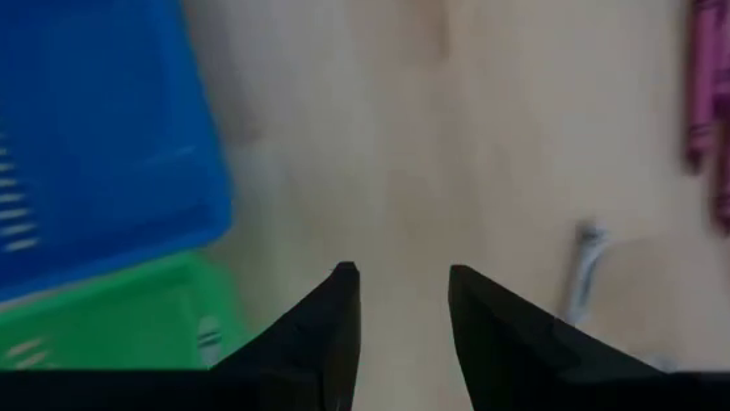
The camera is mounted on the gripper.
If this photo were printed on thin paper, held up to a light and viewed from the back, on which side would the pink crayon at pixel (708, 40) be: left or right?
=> Left
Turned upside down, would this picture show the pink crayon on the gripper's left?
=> Yes
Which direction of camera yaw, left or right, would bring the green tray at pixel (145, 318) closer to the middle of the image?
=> Left
